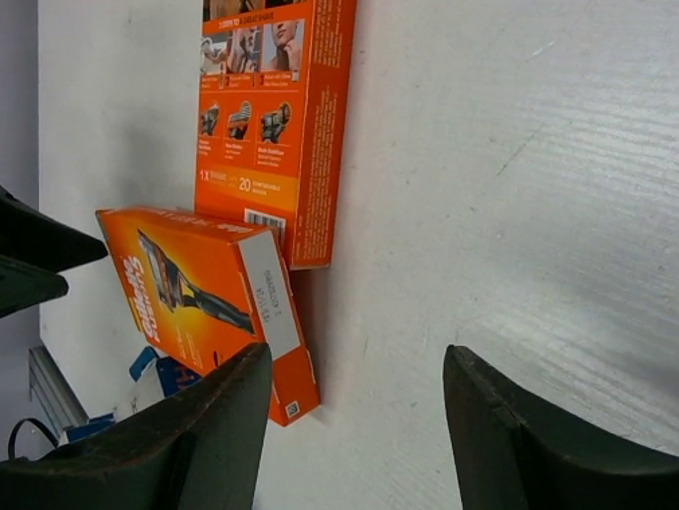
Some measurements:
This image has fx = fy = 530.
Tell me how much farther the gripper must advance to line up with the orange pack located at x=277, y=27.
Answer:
Approximately 15.7 centimetres.
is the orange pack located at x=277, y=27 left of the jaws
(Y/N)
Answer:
Y.
